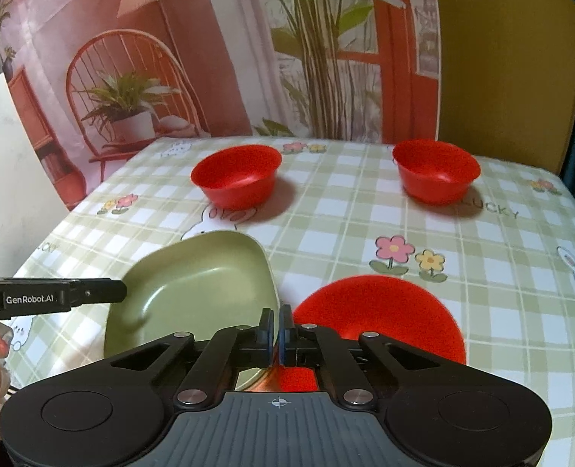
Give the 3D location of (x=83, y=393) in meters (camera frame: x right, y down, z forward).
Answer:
(-0.047, 0.036, 0.045)

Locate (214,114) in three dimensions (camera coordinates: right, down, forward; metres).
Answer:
(-0.163, -0.274, 0.594)

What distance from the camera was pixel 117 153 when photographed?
71.8 centimetres

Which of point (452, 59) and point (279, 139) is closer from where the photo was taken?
point (452, 59)

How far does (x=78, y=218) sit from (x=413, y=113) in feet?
2.096

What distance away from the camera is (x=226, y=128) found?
0.616 meters

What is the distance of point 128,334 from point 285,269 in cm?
15.7

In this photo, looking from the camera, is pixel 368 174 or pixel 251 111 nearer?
pixel 368 174

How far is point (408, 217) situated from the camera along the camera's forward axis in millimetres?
311

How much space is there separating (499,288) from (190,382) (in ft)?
0.934

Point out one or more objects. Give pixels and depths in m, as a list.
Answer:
- red bowl [380, 316]: 0.194 m
- printed backdrop [175, 78]: 0.525 m

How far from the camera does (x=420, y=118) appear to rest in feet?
1.470

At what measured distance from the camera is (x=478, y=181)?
353 mm

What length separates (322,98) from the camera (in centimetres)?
50.2

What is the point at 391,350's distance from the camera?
0.256 ft

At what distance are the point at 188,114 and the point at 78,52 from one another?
0.369 metres

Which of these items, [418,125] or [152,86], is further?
[152,86]

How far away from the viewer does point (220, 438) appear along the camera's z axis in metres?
0.042
